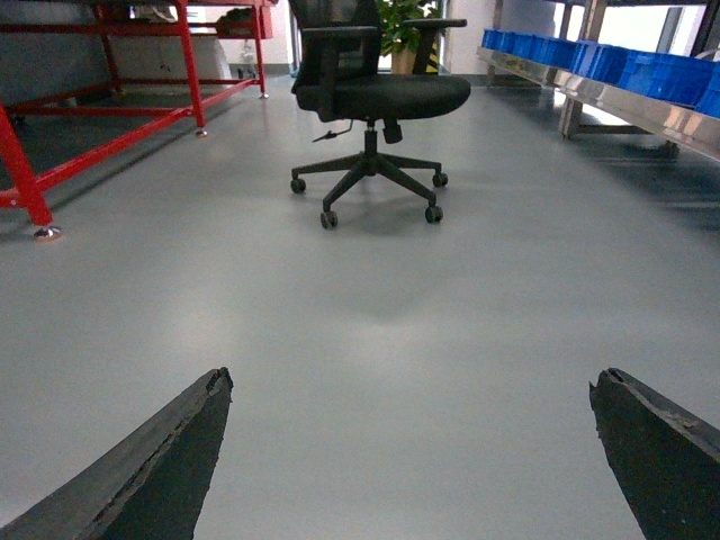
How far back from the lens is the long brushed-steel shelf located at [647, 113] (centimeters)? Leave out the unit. 164.1
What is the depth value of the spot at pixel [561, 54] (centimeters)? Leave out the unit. 248.0
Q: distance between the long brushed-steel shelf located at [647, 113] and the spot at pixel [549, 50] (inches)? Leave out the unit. 46.7
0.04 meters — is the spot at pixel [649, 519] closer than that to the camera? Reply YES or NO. NO.
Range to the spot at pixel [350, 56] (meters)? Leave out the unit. 1.669
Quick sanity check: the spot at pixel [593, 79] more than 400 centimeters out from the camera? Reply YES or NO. NO.
